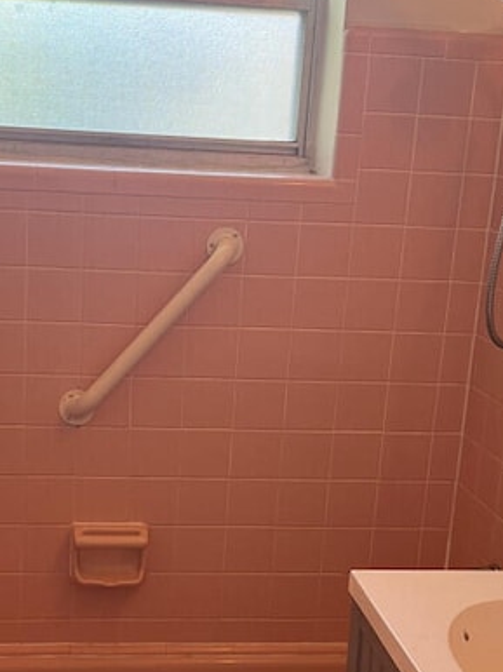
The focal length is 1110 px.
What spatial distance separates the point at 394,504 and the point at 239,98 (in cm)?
97

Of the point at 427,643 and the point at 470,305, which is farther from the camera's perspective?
the point at 470,305

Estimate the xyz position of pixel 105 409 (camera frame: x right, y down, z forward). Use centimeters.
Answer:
(-32, 16, 237)

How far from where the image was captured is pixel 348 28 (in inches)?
92.2

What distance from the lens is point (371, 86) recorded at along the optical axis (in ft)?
7.78

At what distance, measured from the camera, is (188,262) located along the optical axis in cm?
235

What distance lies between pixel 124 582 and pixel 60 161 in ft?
3.04

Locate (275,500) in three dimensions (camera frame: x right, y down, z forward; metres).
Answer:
(0.05, 0.37, 2.49)

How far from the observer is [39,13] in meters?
2.34

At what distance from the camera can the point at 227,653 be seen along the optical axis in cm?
250

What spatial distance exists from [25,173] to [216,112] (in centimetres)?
46

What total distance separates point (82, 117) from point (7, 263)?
0.36 m

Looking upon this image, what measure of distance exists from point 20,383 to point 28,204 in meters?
0.37

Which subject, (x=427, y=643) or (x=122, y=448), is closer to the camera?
(x=427, y=643)

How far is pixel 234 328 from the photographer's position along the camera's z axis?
240 centimetres

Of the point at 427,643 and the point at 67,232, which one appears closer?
the point at 427,643

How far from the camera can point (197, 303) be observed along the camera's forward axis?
7.78 feet

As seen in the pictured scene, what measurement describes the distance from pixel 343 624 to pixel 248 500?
1.28 feet

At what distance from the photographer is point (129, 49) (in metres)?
2.40

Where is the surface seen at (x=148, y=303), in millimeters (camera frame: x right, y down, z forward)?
(-217, -66, 2342)

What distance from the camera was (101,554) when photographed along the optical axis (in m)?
2.42
